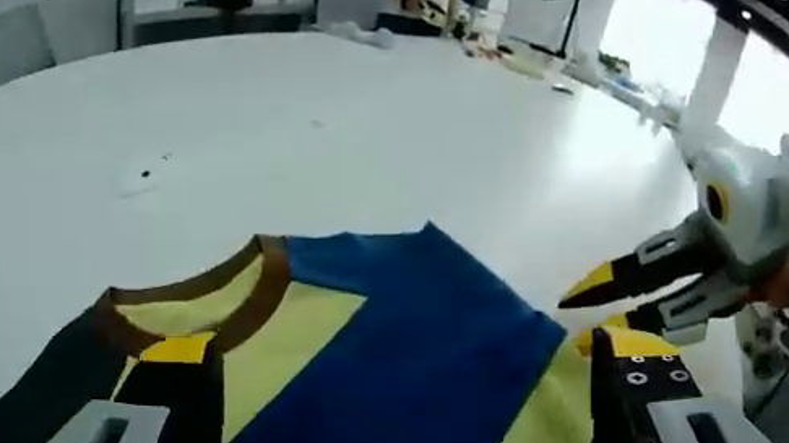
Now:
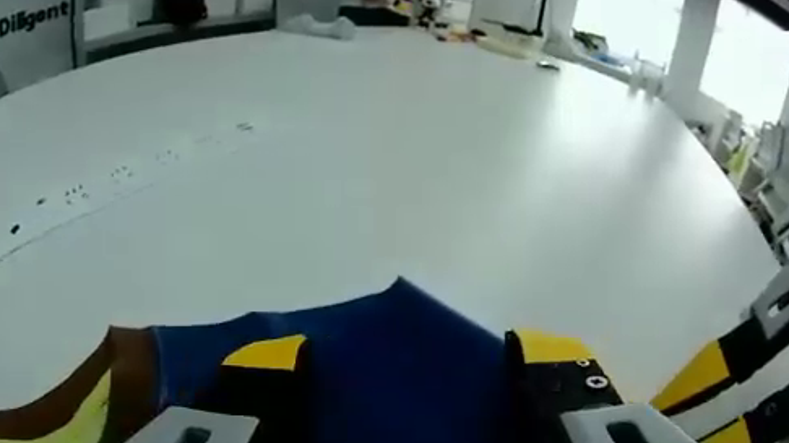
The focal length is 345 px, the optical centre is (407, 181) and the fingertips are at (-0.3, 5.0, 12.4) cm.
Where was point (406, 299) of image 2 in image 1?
[438, 245]
